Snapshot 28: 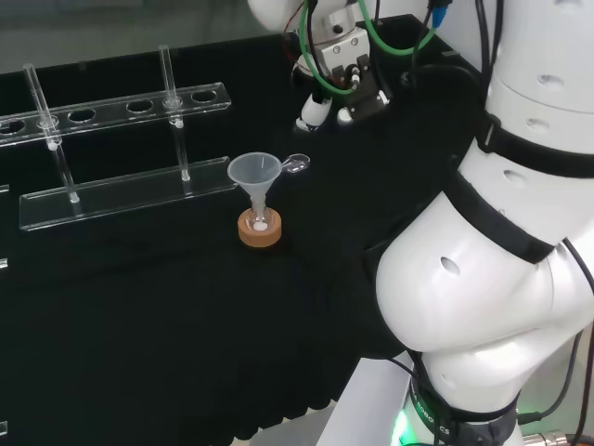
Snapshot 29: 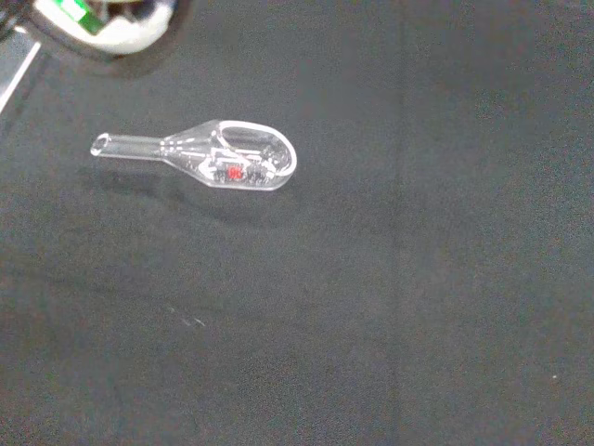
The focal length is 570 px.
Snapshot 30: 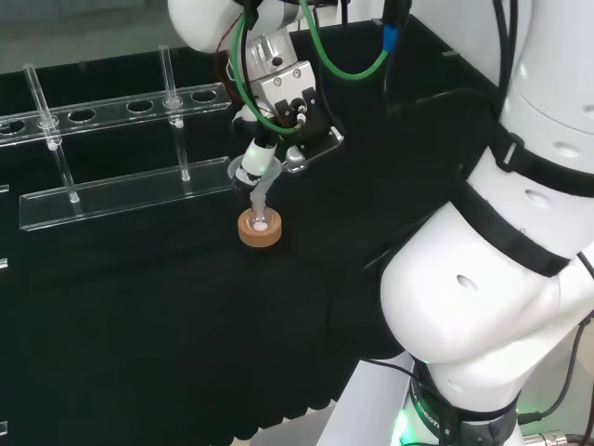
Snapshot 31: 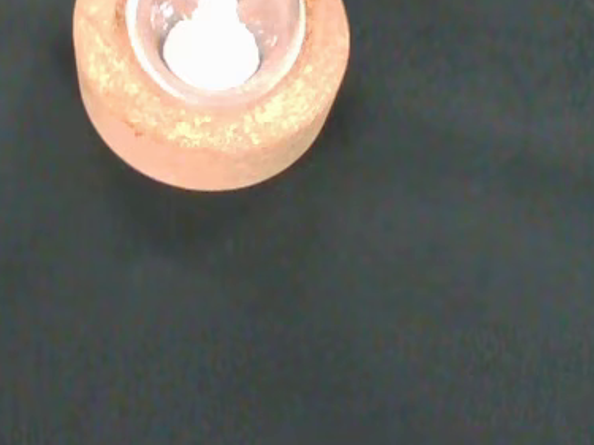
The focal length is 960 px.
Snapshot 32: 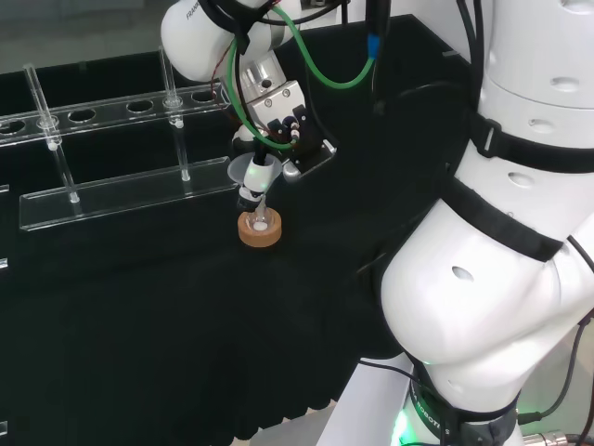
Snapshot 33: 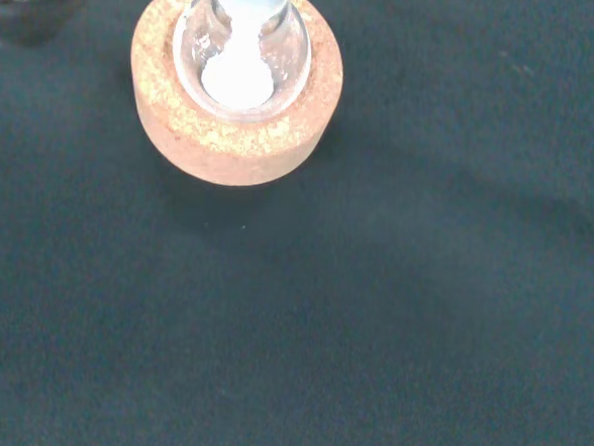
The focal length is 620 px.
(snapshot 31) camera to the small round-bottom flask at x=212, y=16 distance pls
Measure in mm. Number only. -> 253
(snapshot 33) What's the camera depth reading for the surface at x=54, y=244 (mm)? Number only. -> 227
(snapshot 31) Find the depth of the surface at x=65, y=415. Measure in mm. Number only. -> 260
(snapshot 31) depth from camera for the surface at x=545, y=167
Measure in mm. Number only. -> 310
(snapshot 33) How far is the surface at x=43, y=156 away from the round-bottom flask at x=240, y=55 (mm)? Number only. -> 86
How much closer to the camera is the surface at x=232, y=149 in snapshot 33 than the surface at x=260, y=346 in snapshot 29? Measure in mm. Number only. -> 50
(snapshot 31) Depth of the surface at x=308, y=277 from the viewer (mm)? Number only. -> 284
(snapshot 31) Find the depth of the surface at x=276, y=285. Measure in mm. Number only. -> 282
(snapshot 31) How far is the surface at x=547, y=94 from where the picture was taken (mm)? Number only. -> 319
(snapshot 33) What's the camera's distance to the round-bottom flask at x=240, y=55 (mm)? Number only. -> 212
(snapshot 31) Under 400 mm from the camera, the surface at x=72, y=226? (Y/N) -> Y.
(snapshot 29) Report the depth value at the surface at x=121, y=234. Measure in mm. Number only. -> 285
